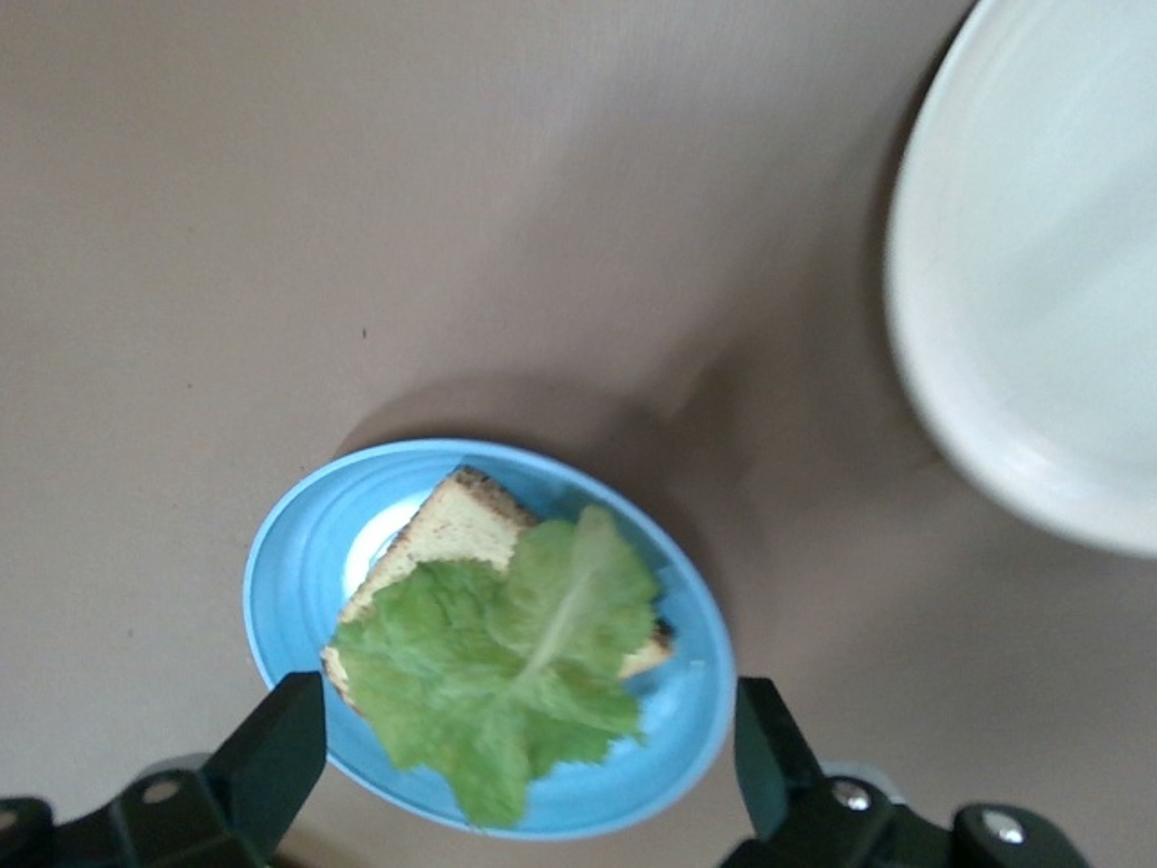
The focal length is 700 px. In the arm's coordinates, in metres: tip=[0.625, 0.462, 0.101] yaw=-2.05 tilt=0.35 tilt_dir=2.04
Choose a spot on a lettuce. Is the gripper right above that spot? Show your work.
Lettuce: pixel (498, 659)
Where the gripper would land: (603, 505)
Gap right in the image ≈ -0.036 m
Gap up in the image ≈ -0.058 m
Image right, in the arm's axes = (cos(yaw), sin(yaw)) = (cos(-2.05), sin(-2.05)) = (-0.461, -0.887)
Image up, in the arm's axes = (-sin(yaw), cos(yaw)) = (0.887, -0.461)
Move = gap right * image right + gap up * image up = -0.036 * (-0.461, -0.887) + (-0.058) * (0.887, -0.461) = (-0.035, 0.059) m
New position = tip + move = (0.625, 0.462) + (-0.035, 0.059) = (0.590, 0.521) m
Length of the move = sqrt((-0.035)^2 + 0.059^2) = 0.069 m
Lined up (within 0.02 m)? 0.069 >= 0.02, so no
